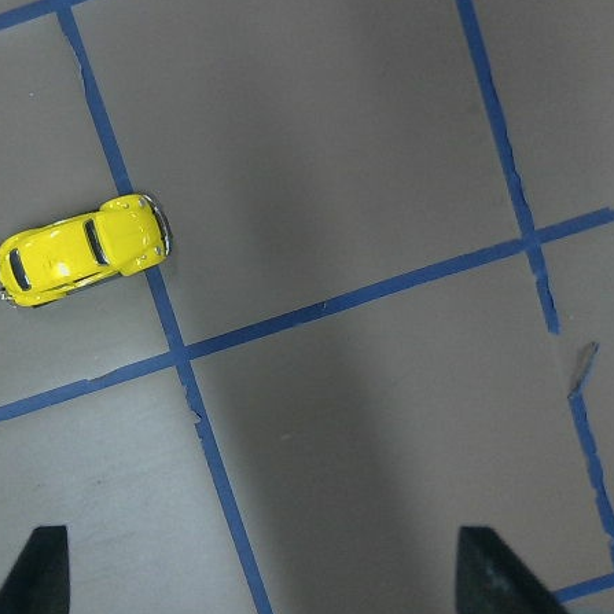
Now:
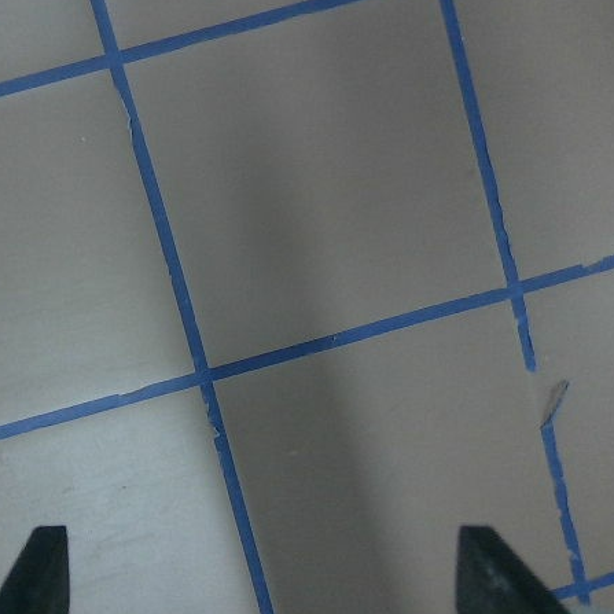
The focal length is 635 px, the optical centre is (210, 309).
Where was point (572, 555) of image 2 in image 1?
[611, 540]
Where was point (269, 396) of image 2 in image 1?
[256, 374]
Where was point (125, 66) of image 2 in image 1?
[73, 8]
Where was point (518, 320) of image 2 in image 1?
[536, 275]
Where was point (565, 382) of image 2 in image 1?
[594, 344]
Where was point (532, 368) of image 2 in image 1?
[555, 330]
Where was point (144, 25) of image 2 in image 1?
out of view
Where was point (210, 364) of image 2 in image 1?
[186, 341]
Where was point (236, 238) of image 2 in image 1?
[209, 198]
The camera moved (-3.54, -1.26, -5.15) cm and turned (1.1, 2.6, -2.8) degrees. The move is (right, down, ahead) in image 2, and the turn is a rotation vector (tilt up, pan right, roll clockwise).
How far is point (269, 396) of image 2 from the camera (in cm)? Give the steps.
Same point in image 1: (256, 374)
Lens distortion: small
Corrected for the turn = (256, 374) rotated by (-1.1, -2.6, 2.8) degrees = (224, 388)
Shift in x = 224 − 269 = -45 px
Pixels from centre = 224 − 210 = 14 px
Depth = (focal length × move right − pixels from centre × move ahead) / shift = (635 × (-3.54) − 14 × (-5.15)) / (-45) = (-2247.9 − (-72.1)) / (-45) = -2175.8 / (-45) = 48.4 cm
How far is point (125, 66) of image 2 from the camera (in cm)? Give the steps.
Same point in image 1: (73, 8)
Lens distortion: small
Corrected for the turn = (73, 8) rotated by (-1.1, -2.6, 2.8) degrees = (59, 13)
Shift in x = 59 − 125 = -66 px
Pixels from centre = 59 − 210 = -151 px
Depth = (focal length × move right − pixels from centre × move ahead) / shift = (635 × (-3.54) − (-151) × (-5.15)) / (-66) = (-2247.9 − 777.65) / (-66) = -3025.55 / (-66) = 45.8 cm
